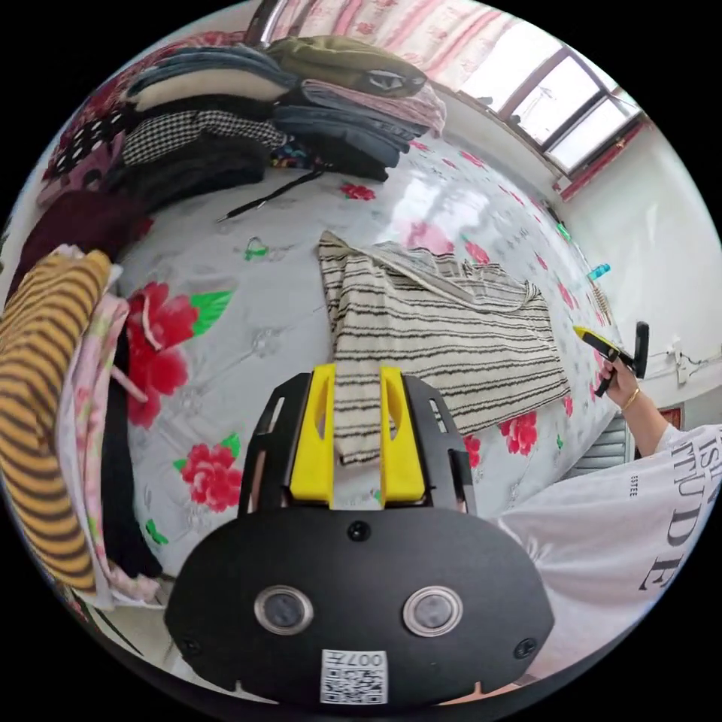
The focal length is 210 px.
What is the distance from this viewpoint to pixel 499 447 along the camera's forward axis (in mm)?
302

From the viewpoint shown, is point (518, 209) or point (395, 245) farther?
point (518, 209)

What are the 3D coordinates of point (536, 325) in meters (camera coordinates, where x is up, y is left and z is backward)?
(0.104, -0.434, -0.421)

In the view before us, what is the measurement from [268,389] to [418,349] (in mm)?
200

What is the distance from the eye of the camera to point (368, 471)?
239 millimetres

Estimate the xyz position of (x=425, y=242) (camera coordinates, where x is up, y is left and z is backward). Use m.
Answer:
(0.256, -0.126, -0.383)

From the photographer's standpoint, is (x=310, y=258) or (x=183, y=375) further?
(x=310, y=258)

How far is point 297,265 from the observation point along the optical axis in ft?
0.946

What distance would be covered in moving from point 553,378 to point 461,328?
0.295 m

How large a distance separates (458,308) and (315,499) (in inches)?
14.28

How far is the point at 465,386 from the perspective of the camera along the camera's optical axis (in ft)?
0.960

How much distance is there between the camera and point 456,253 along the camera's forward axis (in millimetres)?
406

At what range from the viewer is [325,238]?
303mm

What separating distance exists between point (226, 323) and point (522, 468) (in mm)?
537

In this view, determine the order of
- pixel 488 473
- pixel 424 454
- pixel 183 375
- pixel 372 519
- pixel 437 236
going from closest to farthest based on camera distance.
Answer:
pixel 372 519, pixel 424 454, pixel 183 375, pixel 488 473, pixel 437 236

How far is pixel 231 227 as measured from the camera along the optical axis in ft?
0.893

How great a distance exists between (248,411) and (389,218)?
43.8 centimetres

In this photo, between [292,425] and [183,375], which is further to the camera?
[183,375]

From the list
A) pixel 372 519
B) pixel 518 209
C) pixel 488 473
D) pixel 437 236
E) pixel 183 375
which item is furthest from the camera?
pixel 518 209

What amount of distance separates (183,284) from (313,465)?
331 mm

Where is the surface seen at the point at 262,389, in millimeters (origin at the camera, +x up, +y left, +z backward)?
(-27, 120, -232)

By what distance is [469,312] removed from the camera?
34.7 cm

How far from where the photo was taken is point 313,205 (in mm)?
335
